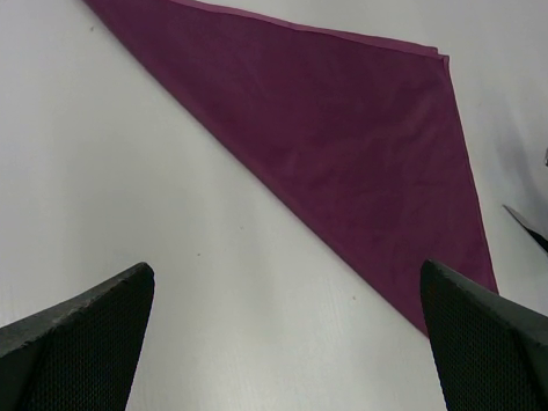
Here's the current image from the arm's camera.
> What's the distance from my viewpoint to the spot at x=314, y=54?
52.1 centimetres
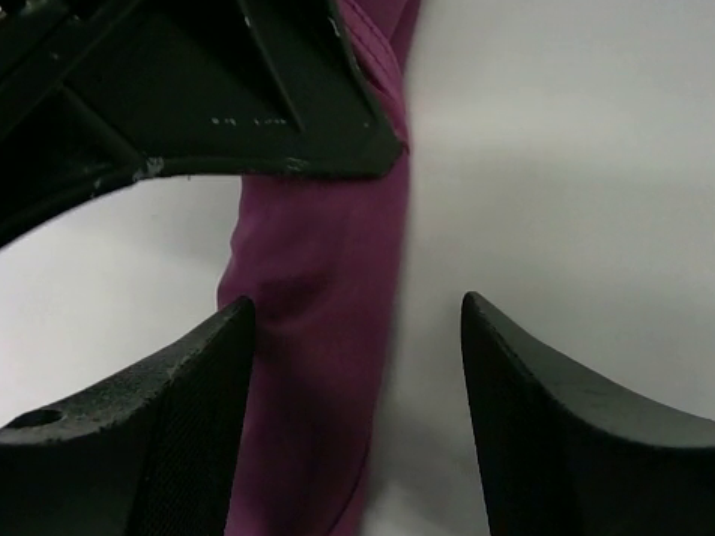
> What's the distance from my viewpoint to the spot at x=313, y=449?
16.0 centimetres
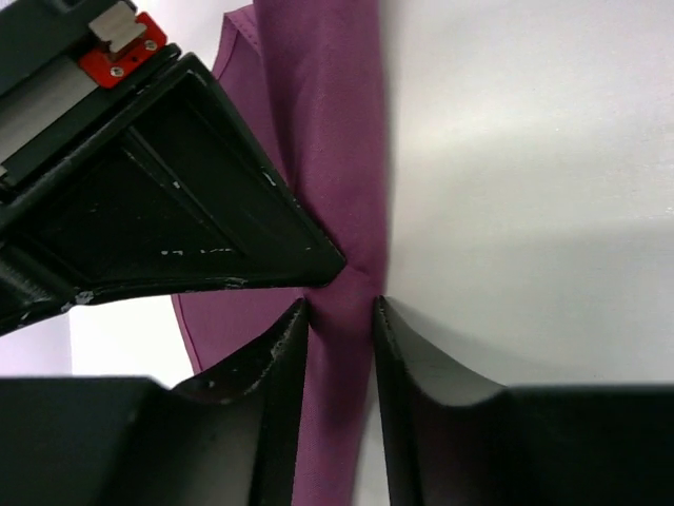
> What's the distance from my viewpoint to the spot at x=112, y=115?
9.0 centimetres
